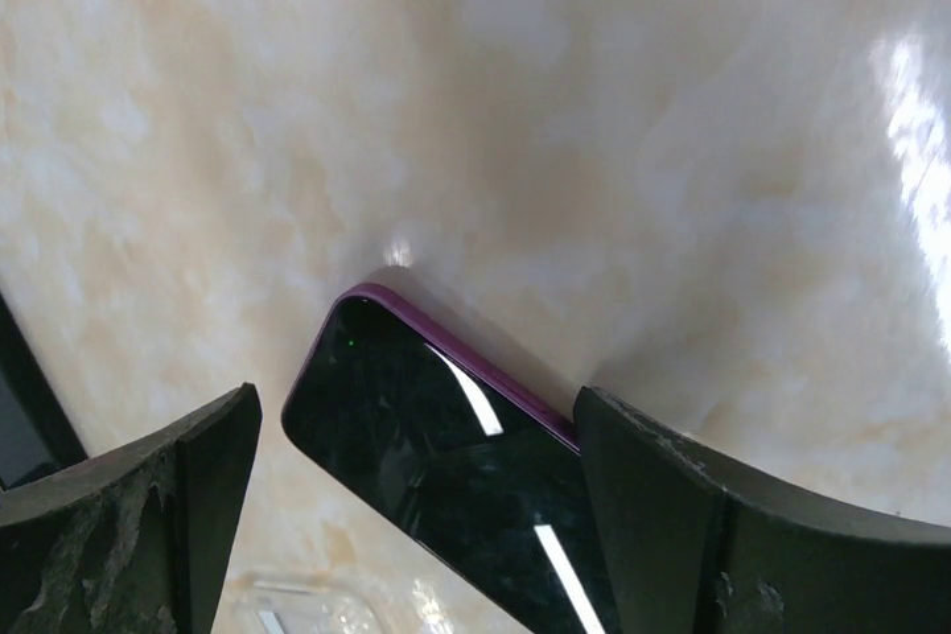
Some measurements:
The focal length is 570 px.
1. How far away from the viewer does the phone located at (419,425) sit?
6.5 inches
